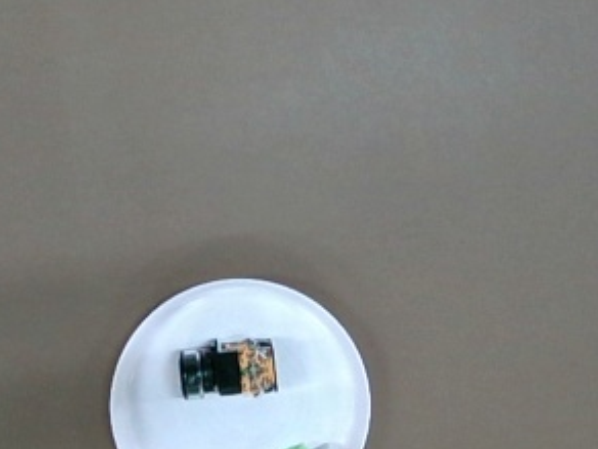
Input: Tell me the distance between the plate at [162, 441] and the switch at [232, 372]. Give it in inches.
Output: 3.3 inches
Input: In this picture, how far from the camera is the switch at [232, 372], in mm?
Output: 549 millimeters
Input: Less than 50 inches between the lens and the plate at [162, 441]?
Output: Yes
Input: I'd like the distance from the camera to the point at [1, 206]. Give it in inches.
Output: 22.0 inches
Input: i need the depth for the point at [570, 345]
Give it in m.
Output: 0.590 meters
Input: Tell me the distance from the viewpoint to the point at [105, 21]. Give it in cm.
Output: 55.3 centimeters
